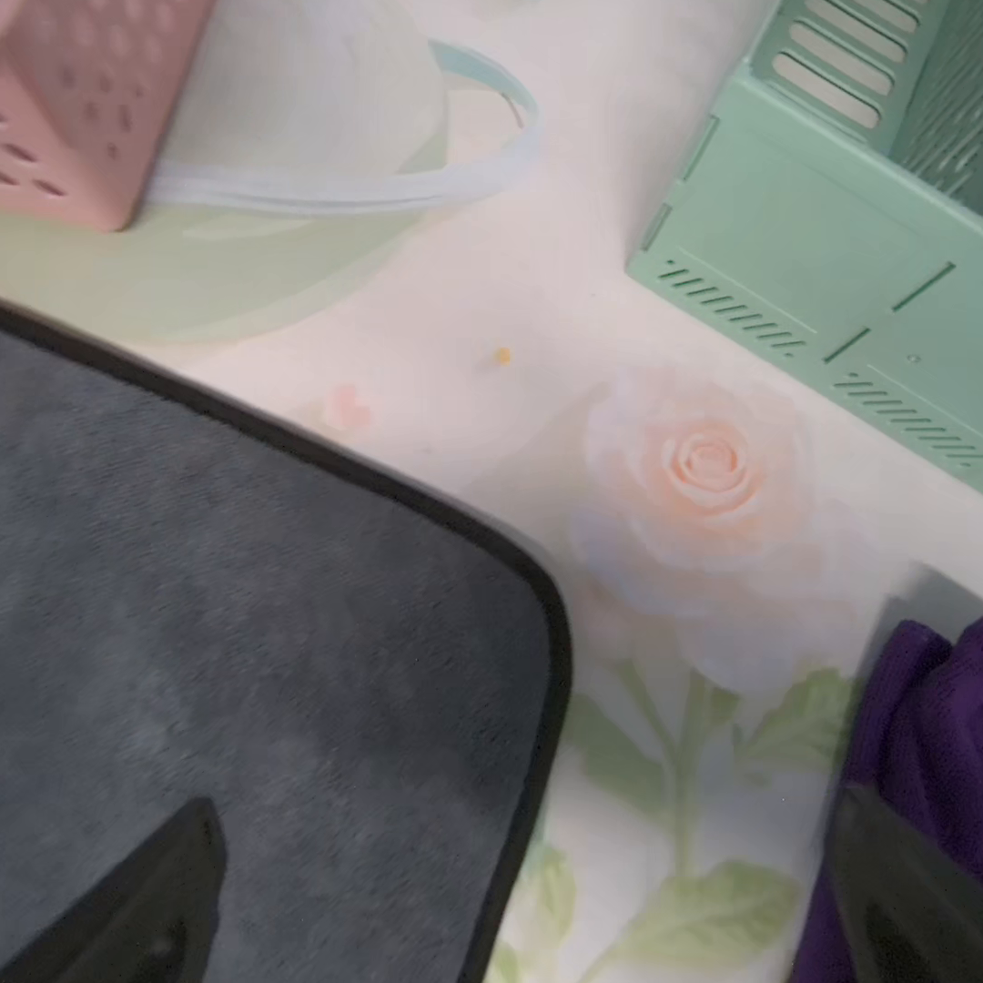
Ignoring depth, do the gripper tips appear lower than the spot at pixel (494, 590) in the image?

Yes.

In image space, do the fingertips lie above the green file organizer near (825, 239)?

No.

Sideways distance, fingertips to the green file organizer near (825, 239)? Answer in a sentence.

Lining my fingers up with the green file organizer takes a sideways move of 3.9 inches to the right.

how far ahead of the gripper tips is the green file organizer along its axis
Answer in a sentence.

Along where the gripper points, the separation between its tips and the green file organizer is 5.6 inches.

